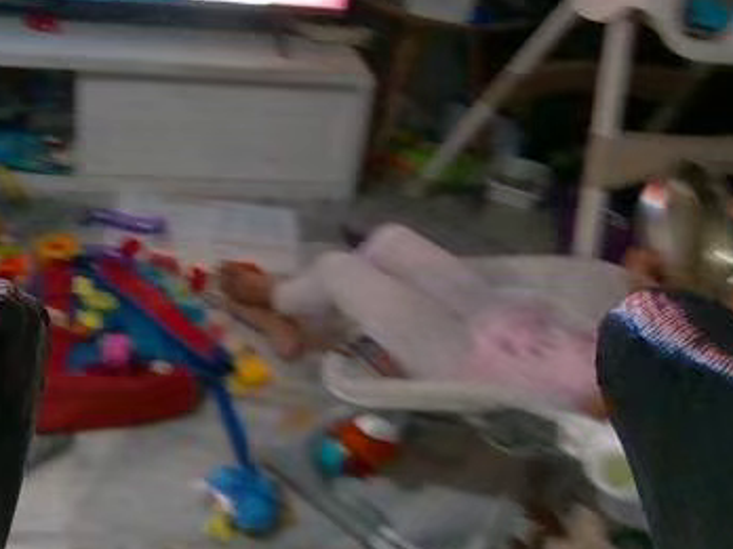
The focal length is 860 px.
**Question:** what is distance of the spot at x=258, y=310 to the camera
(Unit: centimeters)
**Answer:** About 131.6 cm.

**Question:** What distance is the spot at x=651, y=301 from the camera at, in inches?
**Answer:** The camera is 4.0 in from the spot at x=651, y=301.

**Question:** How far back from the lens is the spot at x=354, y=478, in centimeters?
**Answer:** 109.3 cm from the camera.

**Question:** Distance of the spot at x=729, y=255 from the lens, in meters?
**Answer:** Approximately 1.043 m.

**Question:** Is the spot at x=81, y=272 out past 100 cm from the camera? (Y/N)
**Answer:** Y

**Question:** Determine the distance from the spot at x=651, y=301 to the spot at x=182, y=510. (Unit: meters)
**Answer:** ~1.002 m

